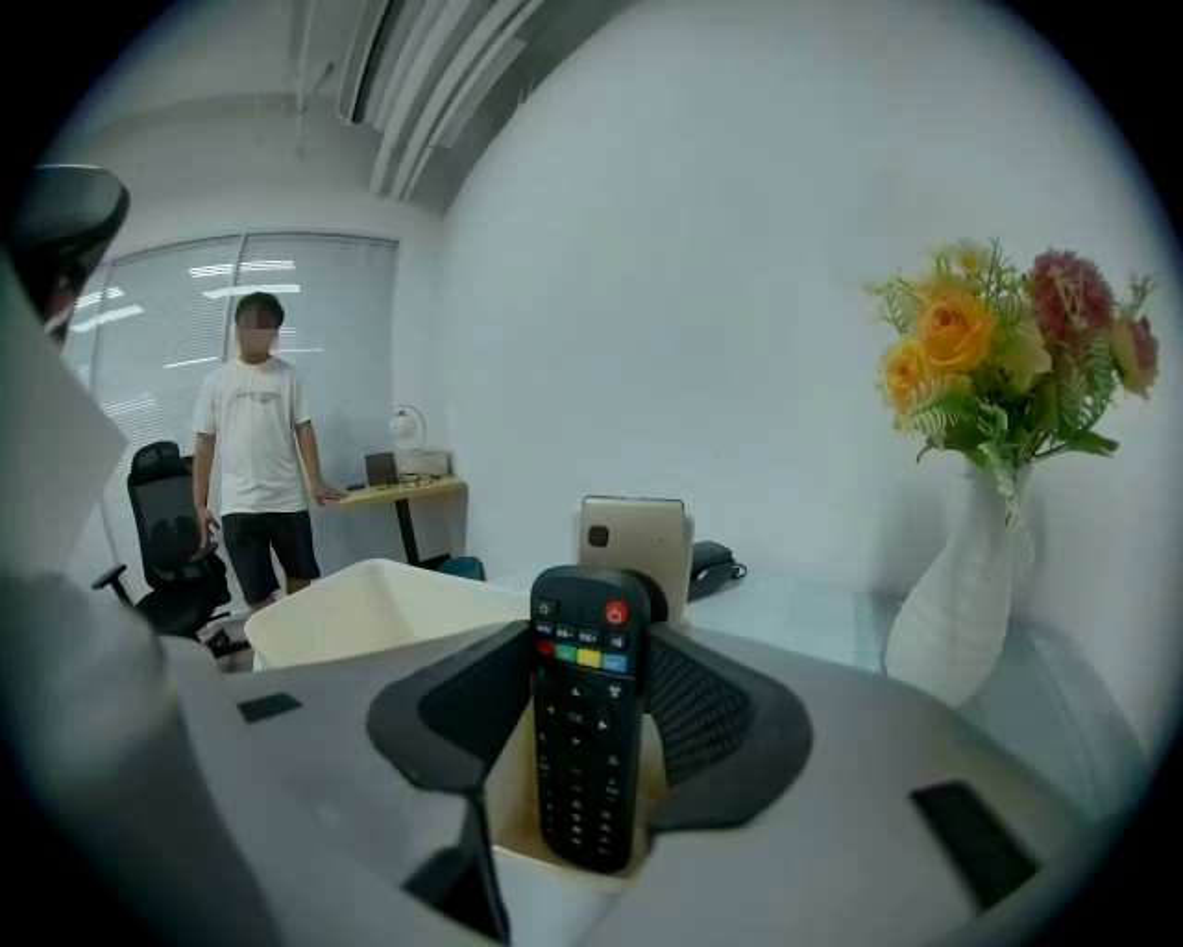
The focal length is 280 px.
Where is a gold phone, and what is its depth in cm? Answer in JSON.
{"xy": [634, 535], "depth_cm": 10.9}
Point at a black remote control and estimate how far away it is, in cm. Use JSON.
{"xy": [588, 742], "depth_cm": 9.4}
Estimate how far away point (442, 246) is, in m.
1.35
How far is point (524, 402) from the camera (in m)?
0.85
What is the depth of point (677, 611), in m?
0.12
